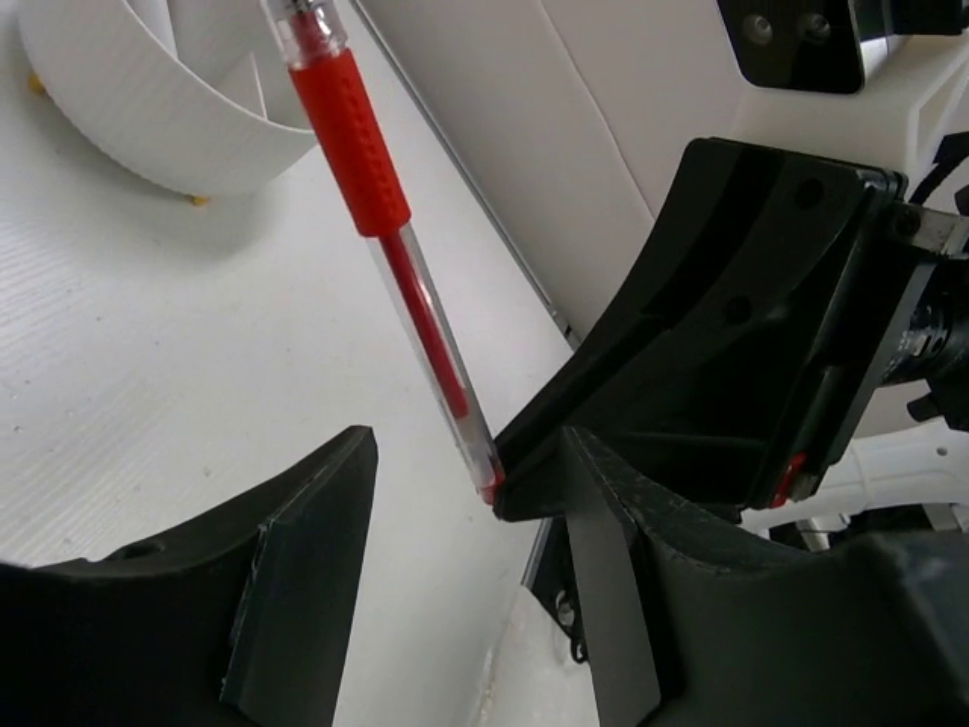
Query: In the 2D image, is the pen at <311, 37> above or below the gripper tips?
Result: above
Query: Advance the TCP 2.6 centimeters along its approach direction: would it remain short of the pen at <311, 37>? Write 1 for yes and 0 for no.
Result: 0
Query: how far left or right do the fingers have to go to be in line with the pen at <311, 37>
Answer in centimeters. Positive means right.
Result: -2.0
